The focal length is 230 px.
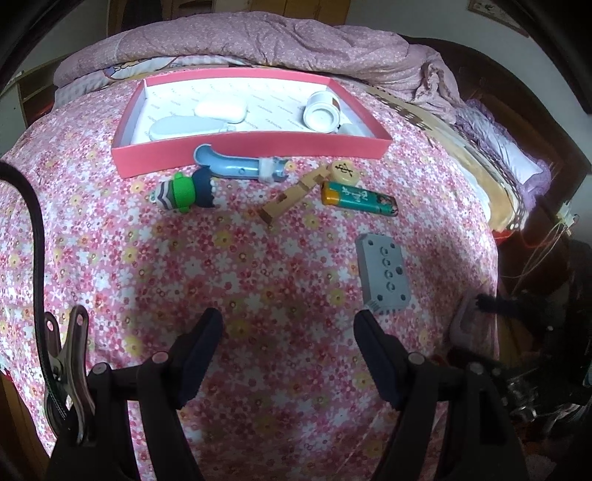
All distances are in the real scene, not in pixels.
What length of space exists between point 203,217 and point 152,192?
0.04 metres

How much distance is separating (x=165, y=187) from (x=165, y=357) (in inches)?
4.53

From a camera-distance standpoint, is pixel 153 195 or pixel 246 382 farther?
pixel 153 195

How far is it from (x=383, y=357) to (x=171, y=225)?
15.2cm

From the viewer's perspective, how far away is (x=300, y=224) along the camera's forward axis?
17.2cm

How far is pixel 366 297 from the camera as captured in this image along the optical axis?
0.508 ft

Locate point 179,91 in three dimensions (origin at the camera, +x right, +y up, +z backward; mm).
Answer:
(-144, 217, -223)

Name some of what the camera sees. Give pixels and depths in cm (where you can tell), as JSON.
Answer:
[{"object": "green tube", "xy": [356, 198], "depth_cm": 18.7}, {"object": "white cup", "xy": [321, 113], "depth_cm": 21.2}, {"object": "blue curved handle", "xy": [229, 166], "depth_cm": 16.5}, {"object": "crumpled pink quilt", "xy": [259, 40]}]

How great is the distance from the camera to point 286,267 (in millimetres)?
153

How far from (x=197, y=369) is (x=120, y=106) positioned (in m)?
0.35

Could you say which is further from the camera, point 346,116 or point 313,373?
point 346,116

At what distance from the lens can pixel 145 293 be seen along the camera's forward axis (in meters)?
0.12

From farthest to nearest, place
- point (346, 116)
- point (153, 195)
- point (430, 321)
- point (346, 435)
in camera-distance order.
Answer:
point (346, 116)
point (430, 321)
point (153, 195)
point (346, 435)

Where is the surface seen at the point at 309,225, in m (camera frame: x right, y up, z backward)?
(0.018, 0.021, -0.173)

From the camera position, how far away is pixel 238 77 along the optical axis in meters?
0.24

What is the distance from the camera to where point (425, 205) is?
0.23 m

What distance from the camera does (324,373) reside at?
12.6 centimetres

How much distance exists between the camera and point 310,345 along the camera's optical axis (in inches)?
5.24
